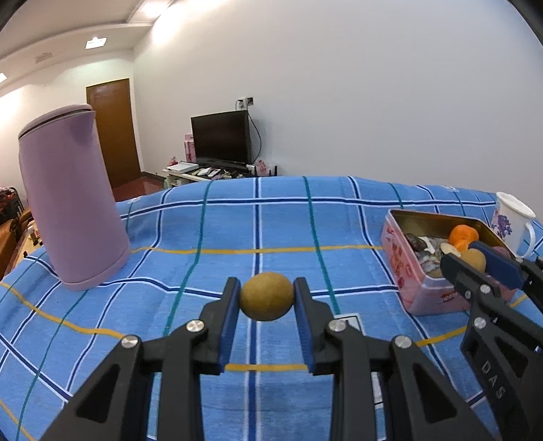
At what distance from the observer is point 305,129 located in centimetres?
143.9

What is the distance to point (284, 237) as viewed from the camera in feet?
0.971

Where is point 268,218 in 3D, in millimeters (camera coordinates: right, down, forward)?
(-4, -3, 313)

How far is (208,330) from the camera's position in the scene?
73 mm

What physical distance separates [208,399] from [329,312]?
116 millimetres

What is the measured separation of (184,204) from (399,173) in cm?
123.4

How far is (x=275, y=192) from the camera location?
1.095 feet

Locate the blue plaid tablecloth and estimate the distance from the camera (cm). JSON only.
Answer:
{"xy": [207, 230], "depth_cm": 30.0}

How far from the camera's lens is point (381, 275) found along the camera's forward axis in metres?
0.233

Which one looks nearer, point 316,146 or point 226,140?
point 316,146

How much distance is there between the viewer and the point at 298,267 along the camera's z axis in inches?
10.02

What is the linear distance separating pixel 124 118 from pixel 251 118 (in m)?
3.223

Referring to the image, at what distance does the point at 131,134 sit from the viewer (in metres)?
3.426

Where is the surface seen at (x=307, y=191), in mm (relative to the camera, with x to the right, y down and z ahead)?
(55, -44, 333)

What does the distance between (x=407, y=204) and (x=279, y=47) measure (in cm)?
157.4

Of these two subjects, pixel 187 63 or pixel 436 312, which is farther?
pixel 187 63

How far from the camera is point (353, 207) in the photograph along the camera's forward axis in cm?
32.0

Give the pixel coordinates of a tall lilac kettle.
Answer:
[69,198]

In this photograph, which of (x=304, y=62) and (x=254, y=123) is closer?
(x=304, y=62)

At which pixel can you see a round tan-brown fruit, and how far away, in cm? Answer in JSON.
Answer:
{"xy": [267, 296], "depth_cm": 10.2}
